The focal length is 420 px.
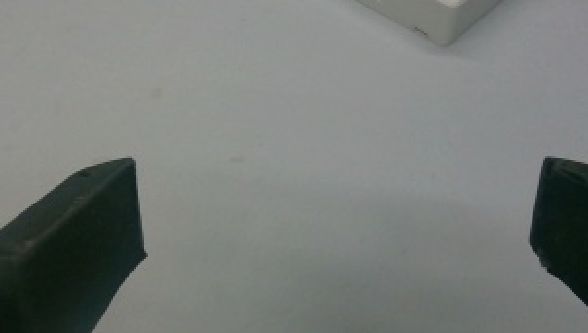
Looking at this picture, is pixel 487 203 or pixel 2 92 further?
pixel 2 92

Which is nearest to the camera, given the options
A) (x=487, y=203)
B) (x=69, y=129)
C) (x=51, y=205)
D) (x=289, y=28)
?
(x=51, y=205)

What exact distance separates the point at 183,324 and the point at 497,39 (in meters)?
0.19

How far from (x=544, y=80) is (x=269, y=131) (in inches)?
5.09

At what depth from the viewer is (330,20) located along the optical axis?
225 millimetres

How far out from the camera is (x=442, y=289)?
0.474 feet

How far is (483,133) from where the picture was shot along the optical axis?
17.9 cm

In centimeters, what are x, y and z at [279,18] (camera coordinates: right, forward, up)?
(-0.8, 22.8, 8.1)

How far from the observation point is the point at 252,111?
0.19m

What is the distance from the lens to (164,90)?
204 mm

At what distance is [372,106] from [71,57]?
16.0cm

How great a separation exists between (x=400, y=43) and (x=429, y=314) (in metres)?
0.13

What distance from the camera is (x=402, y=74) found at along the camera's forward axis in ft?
0.66

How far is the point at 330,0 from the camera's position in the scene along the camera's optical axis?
0.23 metres

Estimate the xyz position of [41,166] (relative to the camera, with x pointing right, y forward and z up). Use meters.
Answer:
(-0.109, 0.182, 0.000)

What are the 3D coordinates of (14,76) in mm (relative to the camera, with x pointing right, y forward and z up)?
(-144, 215, 46)

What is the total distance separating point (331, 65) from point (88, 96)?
120 mm

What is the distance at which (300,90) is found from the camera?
0.651ft

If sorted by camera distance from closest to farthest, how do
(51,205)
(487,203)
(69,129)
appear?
(51,205) < (487,203) < (69,129)

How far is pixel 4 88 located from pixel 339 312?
7.69 inches

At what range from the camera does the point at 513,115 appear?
0.18 meters

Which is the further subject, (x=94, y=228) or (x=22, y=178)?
(x=22, y=178)
